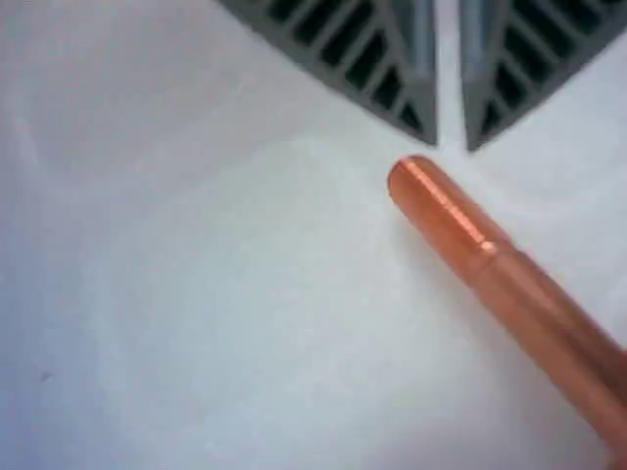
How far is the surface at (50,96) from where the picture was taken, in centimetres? around 14.9 centimetres
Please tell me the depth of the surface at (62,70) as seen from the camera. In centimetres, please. around 14.7 centimetres
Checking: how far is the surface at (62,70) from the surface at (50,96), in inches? around 0.4 inches
